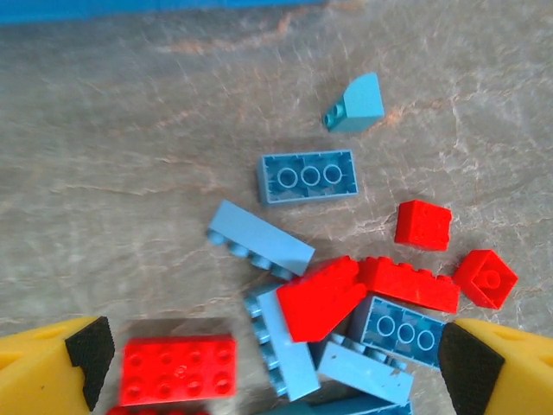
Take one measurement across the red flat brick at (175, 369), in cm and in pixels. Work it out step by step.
Real span ≈ 6.3 cm
Edges: (121, 373), (236, 365)
Span in the image = √((236 − 121)² + (373 − 365)²) = 115 px
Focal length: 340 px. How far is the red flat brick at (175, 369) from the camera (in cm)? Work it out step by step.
Distance = focal length × real span ÷ span in the image = 340 × 6.3 ÷ 115 = 18.6 cm
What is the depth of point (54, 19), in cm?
22.1
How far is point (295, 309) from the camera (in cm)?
18.7
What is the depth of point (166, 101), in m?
0.231
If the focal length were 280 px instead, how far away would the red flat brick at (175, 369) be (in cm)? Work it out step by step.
Distance = focal length × real span ÷ span in the image = 280 × 6.3 ÷ 115 = 15.3 cm
